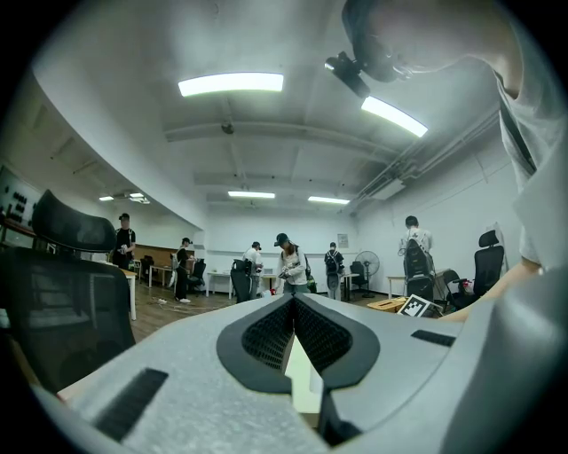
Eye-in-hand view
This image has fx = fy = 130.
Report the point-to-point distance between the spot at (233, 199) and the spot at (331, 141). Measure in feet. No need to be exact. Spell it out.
Twelve feet.
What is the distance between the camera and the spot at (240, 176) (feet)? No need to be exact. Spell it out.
Eleven feet.
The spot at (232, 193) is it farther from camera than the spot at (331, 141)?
Yes.
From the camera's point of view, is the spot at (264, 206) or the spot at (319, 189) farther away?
The spot at (264, 206).
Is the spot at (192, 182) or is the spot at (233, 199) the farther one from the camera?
The spot at (233, 199).
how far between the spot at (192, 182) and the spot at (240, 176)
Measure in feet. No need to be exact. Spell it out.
Five feet.
